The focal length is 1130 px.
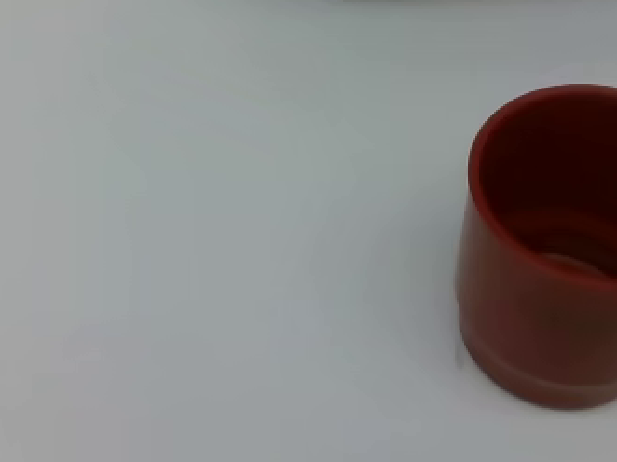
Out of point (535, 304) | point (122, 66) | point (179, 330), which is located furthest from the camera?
point (122, 66)

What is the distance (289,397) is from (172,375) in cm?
4.5

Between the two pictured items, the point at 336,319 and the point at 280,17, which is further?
the point at 280,17

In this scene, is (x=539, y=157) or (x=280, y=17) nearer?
(x=539, y=157)

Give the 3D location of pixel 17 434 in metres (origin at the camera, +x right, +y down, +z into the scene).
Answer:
(-0.104, 0.073, 0.410)

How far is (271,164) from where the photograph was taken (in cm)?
48.8

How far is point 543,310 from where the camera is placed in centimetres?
37.0

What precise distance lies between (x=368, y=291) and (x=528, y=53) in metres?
0.16

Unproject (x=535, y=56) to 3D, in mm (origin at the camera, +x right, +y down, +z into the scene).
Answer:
(108, -83, 537)

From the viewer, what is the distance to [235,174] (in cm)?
48.4

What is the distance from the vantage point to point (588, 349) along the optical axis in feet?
1.25

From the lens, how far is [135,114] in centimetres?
50.2

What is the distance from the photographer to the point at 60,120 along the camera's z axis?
498mm

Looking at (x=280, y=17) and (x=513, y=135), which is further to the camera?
(x=280, y=17)

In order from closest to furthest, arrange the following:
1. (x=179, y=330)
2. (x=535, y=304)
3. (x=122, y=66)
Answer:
(x=535, y=304), (x=179, y=330), (x=122, y=66)

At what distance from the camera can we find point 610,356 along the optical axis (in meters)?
0.39

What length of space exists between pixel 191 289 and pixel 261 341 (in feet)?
0.12

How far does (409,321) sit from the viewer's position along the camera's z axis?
44.6 centimetres

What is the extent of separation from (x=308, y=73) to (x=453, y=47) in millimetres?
72

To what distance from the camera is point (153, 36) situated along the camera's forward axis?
531 mm

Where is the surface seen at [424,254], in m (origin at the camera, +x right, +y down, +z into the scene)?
(0.047, 0.009, 0.464)

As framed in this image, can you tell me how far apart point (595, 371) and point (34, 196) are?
0.23m
